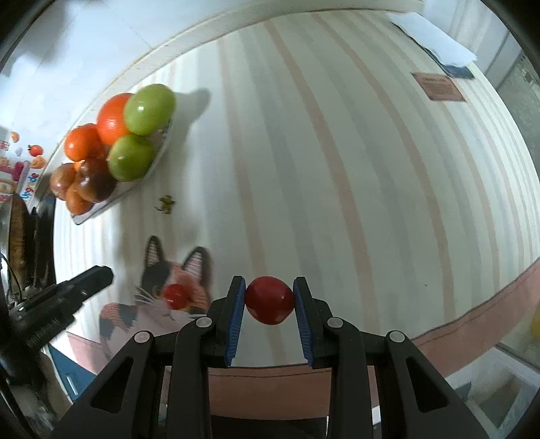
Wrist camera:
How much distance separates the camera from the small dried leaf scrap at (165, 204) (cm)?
21.1
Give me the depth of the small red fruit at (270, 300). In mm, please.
111
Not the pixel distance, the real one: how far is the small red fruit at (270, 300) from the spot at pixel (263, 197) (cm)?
10.0
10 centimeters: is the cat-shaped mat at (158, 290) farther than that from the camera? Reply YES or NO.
YES
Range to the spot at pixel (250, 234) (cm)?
18.3
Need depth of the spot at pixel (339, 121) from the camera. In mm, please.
173
